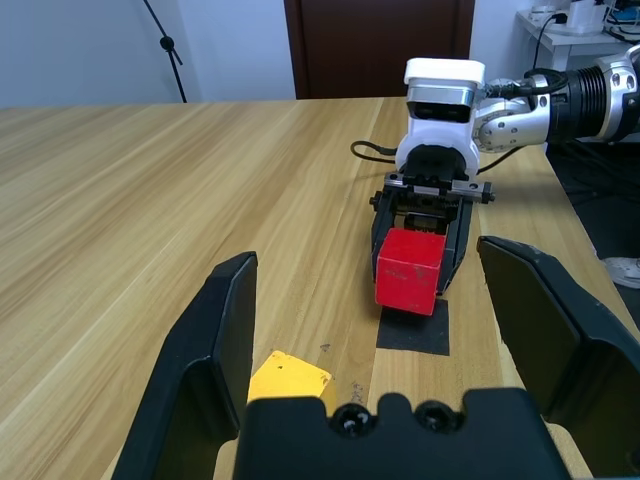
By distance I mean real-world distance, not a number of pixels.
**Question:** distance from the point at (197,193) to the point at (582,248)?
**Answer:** The vector from the point at (197,193) to the point at (582,248) has a length of 41.6 centimetres.

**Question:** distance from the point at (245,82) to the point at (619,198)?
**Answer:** The vector from the point at (245,82) to the point at (619,198) has a length of 185.3 centimetres.

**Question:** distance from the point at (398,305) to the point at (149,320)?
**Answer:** The vector from the point at (398,305) to the point at (149,320) has a length of 19.7 centimetres.

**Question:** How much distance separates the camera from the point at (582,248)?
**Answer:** From where the picture was taken, the point at (582,248) is about 34.3 centimetres away.

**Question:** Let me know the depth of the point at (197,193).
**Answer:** The camera sees the point at (197,193) at a depth of 49.1 centimetres.

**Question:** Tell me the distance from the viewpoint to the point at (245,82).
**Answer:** The camera's distance to the point at (245,82) comes out to 200.2 centimetres.

